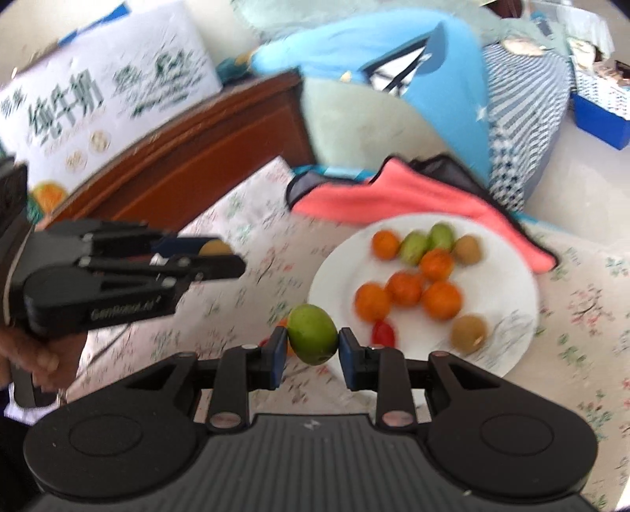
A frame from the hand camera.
For the white plate at pixel (499, 288), the stationary target, which direction must the orange at pixel (373, 303) be moved horizontally in the image?
(A) left
(B) right
(B) right
Is the orange at pixel (373, 303) wider than a width of 7 cm?
(A) Yes
(B) No
(B) No
